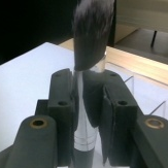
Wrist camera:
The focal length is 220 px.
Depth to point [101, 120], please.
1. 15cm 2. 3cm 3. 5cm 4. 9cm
4
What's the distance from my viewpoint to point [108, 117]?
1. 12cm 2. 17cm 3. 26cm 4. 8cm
4
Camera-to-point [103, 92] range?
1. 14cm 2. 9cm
2
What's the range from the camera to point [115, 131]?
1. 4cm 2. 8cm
2
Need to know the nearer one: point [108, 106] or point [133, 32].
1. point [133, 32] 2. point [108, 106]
2
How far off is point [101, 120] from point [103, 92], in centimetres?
1cm
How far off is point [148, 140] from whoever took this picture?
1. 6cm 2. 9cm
1
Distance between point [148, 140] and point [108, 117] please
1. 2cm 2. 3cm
1
